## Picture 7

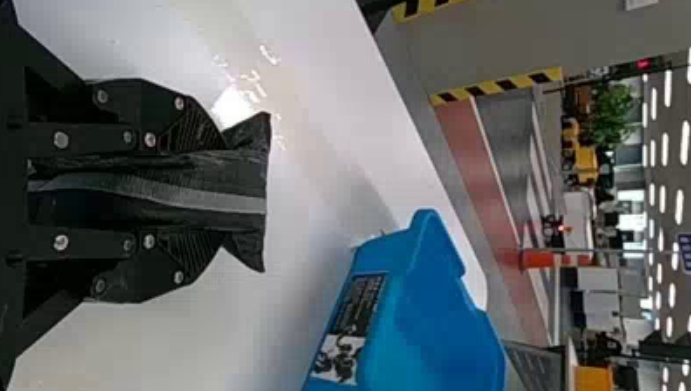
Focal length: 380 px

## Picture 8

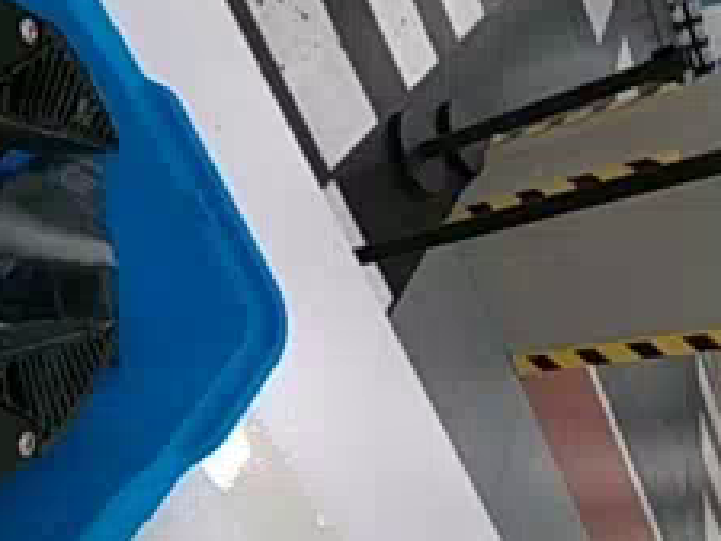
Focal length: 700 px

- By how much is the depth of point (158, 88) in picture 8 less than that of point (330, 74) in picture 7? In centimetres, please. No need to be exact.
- 10 cm
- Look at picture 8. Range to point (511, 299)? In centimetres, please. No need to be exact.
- 262 cm
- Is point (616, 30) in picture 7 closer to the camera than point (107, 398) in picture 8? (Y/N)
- N
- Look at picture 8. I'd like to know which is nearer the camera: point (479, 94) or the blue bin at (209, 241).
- The blue bin at (209, 241)
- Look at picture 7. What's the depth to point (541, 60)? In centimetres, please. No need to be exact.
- 214 cm
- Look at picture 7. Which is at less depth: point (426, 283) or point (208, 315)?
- Point (208, 315)
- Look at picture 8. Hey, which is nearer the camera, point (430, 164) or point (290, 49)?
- Point (290, 49)
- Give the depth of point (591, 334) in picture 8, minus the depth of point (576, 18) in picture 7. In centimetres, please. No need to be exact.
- 66 cm
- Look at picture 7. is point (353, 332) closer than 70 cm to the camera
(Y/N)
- Y
